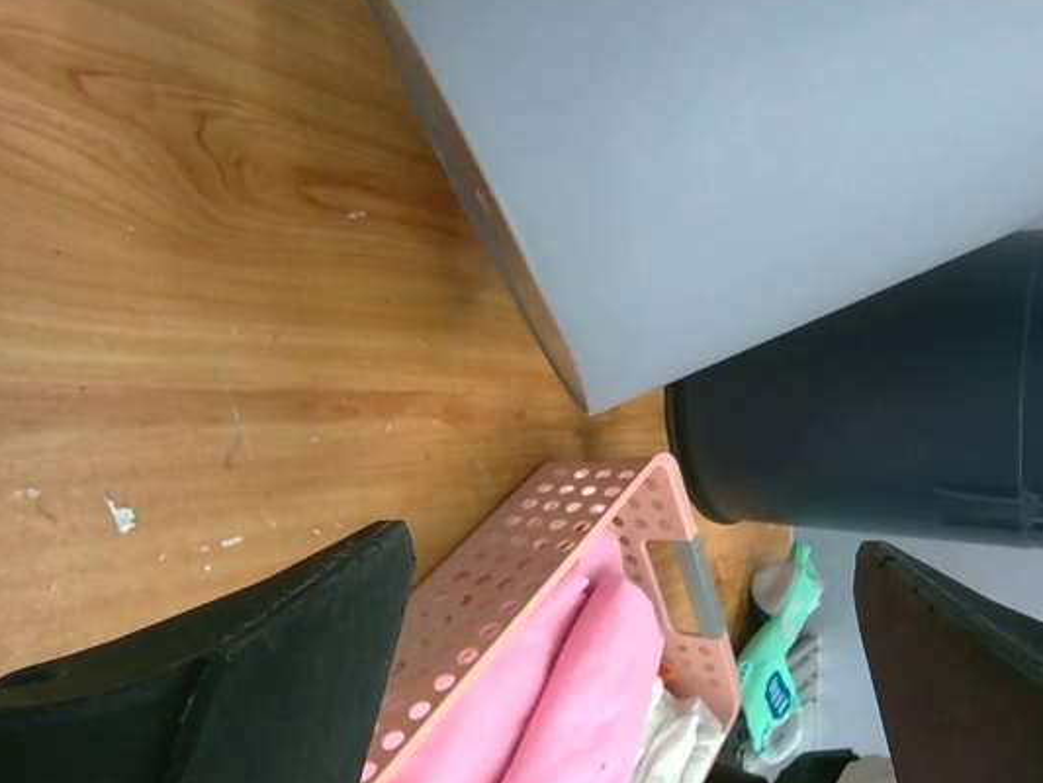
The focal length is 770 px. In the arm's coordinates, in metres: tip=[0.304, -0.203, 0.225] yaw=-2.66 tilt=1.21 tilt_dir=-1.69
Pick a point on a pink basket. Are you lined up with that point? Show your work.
Pink basket: pixel (474, 601)
Going straight down, the gripper lands at: (128, 495)
Error right in the picture ≈ 0.127 m
Error up in the picture ≈ -0.049 m
Picture right, in the arm's axes = (cos(yaw), sin(yaw)) = (cos(-2.66), sin(-2.66)) = (-0.886, -0.463)
Picture up, in the arm's axes = (-sin(yaw), cos(yaw)) = (0.463, -0.886)
Move = error right × picture right + error up × picture up = 0.127 × (-0.886, -0.463) + (-0.049) × (0.463, -0.886) = (-0.135, -0.015) m
Target = tip + move = (0.304, -0.203) + (-0.135, -0.015) = (0.169, -0.218) m
Length of the move = √((-0.135)² + (-0.015)²) = 0.136 m
Lined up (within 0.02 m)? 0.136 ≥ 0.02, so no
